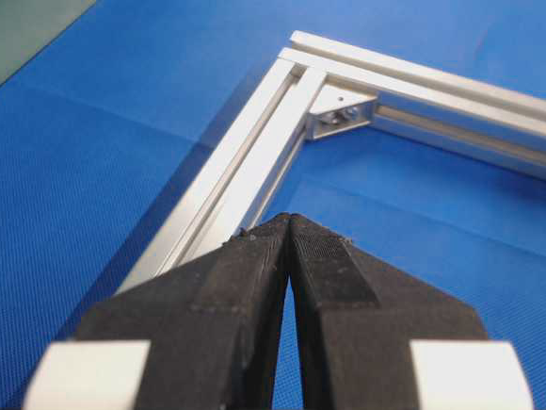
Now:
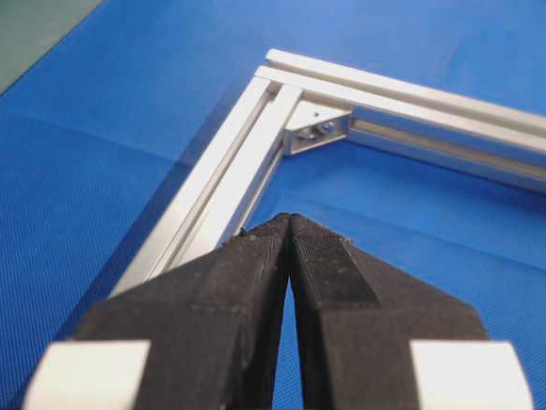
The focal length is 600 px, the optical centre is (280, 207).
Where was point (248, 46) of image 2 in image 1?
[270, 27]
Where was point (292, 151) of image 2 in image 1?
[314, 136]
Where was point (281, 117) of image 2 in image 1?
[305, 101]
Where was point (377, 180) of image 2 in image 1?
[399, 168]
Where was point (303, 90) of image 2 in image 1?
[327, 74]
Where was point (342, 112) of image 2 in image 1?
[366, 97]
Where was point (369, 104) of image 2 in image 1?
[394, 90]
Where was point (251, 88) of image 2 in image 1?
[274, 70]
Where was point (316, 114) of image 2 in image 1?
[340, 99]
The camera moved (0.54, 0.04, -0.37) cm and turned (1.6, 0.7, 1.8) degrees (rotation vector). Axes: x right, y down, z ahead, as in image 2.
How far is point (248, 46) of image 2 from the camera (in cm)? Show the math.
Match in image 1: (270, 27)
Lens distortion: small
Corrected for the turn = (270, 27) rotated by (-1.6, -0.7, -1.8) degrees = (257, 46)
Disparity in x = 257 - 248 = 9 px, too small to triangulate
Depth ≈ 34.5 cm
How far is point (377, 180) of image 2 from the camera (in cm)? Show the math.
Match in image 1: (399, 168)
Lens distortion: small
Corrected for the turn = (399, 168) rotated by (-1.6, -0.7, -1.8) degrees = (390, 181)
Disparity in x = 390 - 377 = 13 px
Pixels from centre = 390 - 280 = 110 px
Depth = (focal length · move right - pixels from centre · move ahead) / disparity = (600 · 0.54 - 110 · (-0.37)) / 13 = (324 - (-40.7)) / 13 = 364.7 / 13 = 28.1 cm
